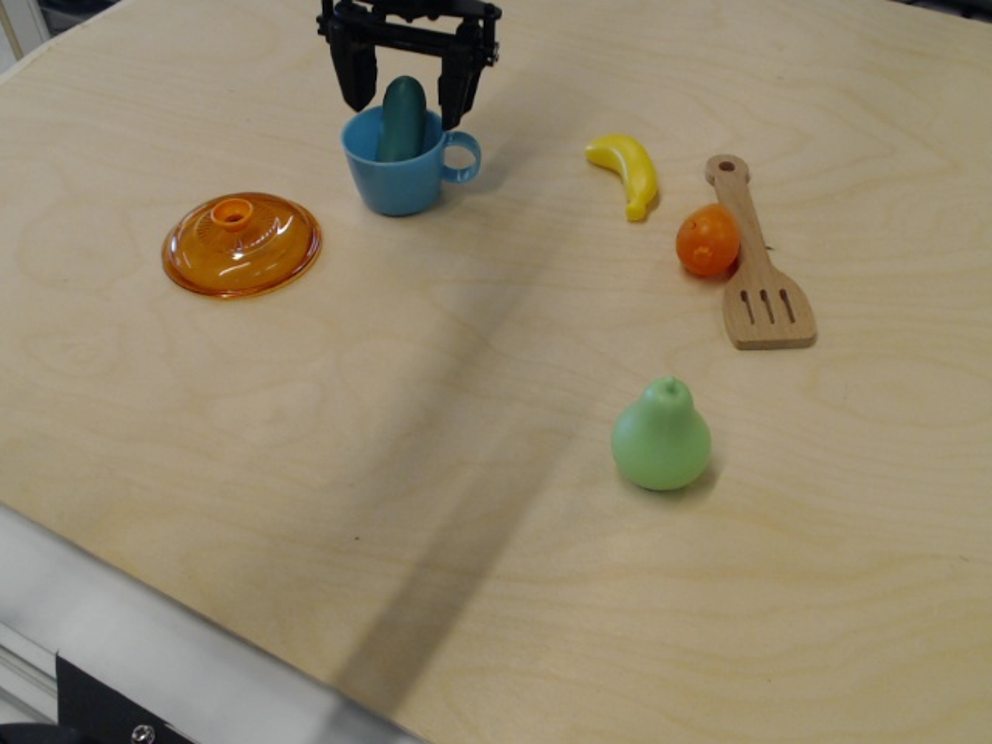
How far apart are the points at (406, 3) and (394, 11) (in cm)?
0.8
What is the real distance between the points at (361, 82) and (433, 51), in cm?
5.1
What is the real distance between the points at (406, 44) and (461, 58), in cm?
3.6
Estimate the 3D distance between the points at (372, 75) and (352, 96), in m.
0.023
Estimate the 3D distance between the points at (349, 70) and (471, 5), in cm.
7.8
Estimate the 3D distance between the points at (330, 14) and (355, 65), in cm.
2.9
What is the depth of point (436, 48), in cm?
49.6
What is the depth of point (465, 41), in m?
0.484
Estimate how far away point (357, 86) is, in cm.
52.2
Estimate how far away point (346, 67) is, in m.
0.511
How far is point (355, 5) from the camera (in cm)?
50.3
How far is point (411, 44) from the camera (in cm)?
49.9
